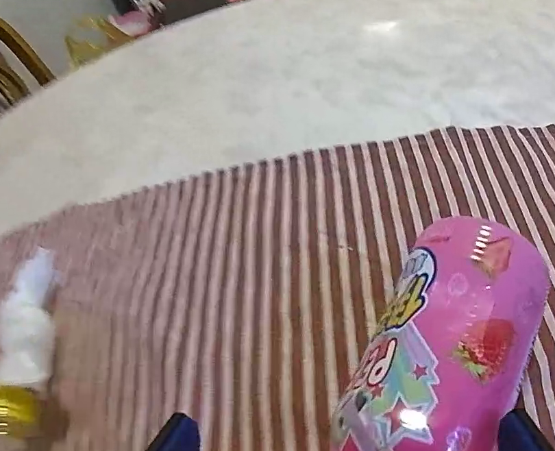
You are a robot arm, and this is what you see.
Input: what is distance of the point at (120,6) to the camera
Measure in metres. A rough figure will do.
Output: Approximately 1.57 m.
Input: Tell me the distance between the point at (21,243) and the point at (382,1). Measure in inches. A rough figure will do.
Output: Approximately 16 in.
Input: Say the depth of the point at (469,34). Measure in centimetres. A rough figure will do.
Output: Approximately 31 cm.
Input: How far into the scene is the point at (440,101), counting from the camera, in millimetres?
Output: Approximately 254 mm.
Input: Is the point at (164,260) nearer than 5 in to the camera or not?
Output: No.
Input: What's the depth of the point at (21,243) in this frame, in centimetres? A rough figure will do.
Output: Approximately 31 cm.
